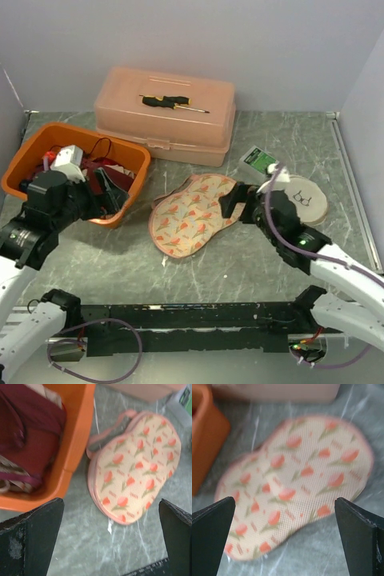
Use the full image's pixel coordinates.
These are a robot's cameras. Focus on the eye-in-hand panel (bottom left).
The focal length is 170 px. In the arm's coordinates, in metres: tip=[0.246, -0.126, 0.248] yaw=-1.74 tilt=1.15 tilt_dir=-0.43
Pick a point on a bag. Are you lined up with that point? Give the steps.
Bag: pixel (110, 501)
Spot straight below the gripper: (57, 508)
Offset right in the picture ~ 0.109 m
Offset up in the picture ~ 0.017 m
Picture right, in the arm's axes = (cos(yaw), sin(yaw)) = (cos(-1.74), sin(-1.74)) = (-0.168, -0.986)
Picture up, in the arm's axes = (-sin(yaw), cos(yaw)) = (0.986, -0.168)
Move = offset right * picture right + offset up * picture up = 0.109 * (-0.168, -0.986) + 0.017 * (0.986, -0.168) = (-0.002, -0.110) m
New position = tip + move = (0.246, -0.126) + (-0.002, -0.110) = (0.244, -0.236) m
Length of the move = sqrt((-0.002)**2 + (-0.110)**2) = 0.110 m
Lined up (within 0.02 m)? 0.110 >= 0.02, so no
